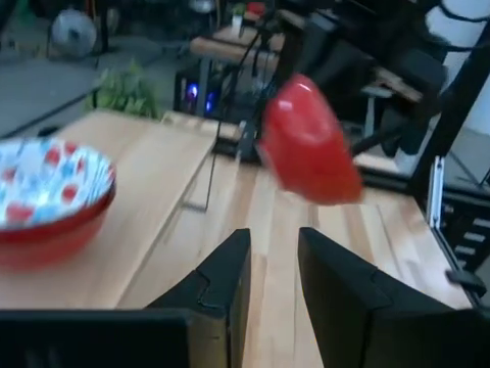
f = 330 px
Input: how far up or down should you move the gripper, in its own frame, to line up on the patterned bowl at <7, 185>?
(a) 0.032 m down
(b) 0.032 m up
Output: (a)
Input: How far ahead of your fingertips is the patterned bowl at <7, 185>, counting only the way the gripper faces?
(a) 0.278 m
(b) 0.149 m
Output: (b)
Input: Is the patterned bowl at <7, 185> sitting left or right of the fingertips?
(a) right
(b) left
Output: (b)
